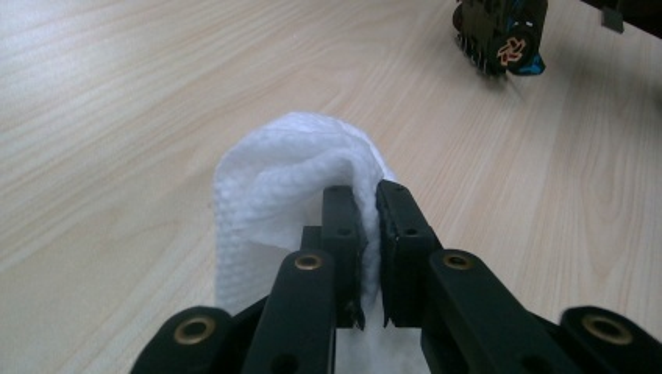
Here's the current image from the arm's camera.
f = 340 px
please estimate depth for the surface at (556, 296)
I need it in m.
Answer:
0.150 m or so.
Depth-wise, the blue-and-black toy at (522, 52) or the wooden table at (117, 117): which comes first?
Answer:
the wooden table
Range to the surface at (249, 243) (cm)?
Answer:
Its depth is about 10.1 cm.
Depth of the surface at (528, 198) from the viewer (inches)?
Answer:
Estimated at 7.1 in.
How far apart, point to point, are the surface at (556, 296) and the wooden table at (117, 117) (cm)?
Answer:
I get 21.3 cm.
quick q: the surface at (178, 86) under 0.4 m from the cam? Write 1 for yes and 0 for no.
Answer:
1
